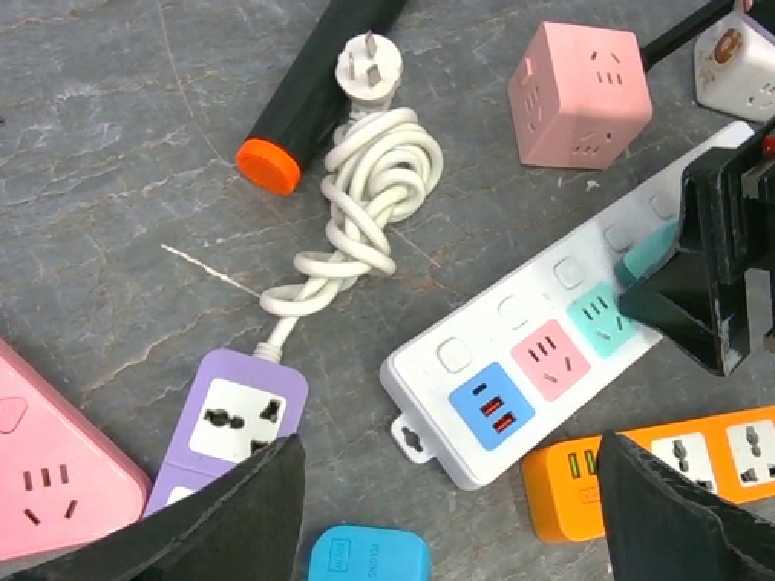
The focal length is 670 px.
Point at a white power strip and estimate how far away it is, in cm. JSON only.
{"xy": [506, 367], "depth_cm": 33.5}
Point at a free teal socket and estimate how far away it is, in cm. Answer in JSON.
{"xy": [605, 328], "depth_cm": 35.9}
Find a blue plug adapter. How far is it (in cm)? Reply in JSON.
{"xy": [371, 563], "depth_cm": 30.4}
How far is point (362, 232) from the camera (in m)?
0.321
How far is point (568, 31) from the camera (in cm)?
37.0
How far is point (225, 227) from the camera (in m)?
0.343
